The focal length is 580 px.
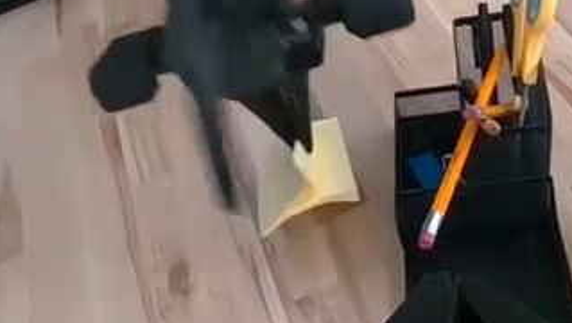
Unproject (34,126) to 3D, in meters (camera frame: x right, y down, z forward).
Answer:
(-0.227, -0.031, 0.601)

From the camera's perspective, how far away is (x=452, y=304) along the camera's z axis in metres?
0.086

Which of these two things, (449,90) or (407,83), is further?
(407,83)

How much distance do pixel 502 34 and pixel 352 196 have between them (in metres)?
0.158

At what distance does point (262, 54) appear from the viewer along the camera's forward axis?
0.321m

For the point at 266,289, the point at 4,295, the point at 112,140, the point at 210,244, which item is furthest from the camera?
the point at 112,140

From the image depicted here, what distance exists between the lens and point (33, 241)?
513 mm

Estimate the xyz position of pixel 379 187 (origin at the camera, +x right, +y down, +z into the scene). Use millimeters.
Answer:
(71, 20, 437)

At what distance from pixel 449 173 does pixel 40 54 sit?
0.514 metres

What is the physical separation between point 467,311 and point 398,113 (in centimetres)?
36.0

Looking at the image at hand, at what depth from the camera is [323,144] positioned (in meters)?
0.456

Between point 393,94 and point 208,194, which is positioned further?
point 208,194

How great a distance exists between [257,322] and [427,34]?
290 mm

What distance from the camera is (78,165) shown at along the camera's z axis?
1.808ft

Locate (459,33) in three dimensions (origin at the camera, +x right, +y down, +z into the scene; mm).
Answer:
(114, -85, 374)

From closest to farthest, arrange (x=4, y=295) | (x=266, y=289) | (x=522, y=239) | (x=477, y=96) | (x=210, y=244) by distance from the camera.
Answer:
(x=477, y=96) < (x=522, y=239) < (x=266, y=289) < (x=210, y=244) < (x=4, y=295)

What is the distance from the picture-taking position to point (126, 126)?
1.850 feet

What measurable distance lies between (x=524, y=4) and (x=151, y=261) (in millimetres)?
322

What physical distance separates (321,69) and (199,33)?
24.5cm

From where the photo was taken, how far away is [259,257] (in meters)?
0.435

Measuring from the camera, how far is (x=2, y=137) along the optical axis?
60.5 centimetres

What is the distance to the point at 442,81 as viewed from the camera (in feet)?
1.572
